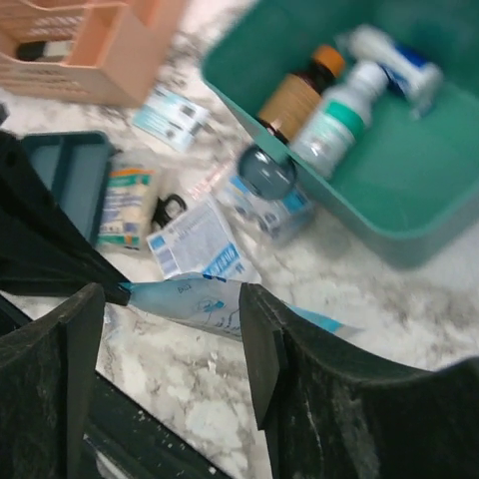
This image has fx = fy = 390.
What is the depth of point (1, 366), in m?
0.073
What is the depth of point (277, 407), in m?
0.092
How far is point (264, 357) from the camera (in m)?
0.104
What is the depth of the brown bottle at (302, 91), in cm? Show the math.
Actual size ≈ 3.8 cm
Edge pixels: (285, 79), (318, 102)
Size in pixels = √((318 - 285)² + (102 - 79)²) = 40 px
Depth = focal length · actual size / size in pixels = 390 · 3.8 / 40 = 37.0 cm
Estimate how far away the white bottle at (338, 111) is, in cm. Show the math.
Actual size ≈ 4.4 cm
Edge pixels: (322, 99), (363, 130)
Size in pixels = √((363 - 322)² + (130 - 99)²) = 51 px
Depth = focal length · actual size / size in pixels = 390 · 4.4 / 51 = 33.6 cm
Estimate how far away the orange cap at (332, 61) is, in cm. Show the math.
Actual size ≈ 3.0 cm
Edge pixels: (317, 49), (342, 69)
Size in pixels = √((342 - 317)² + (69 - 49)²) = 32 px
Depth = focal length · actual size / size in pixels = 390 · 3.0 / 32 = 36.6 cm
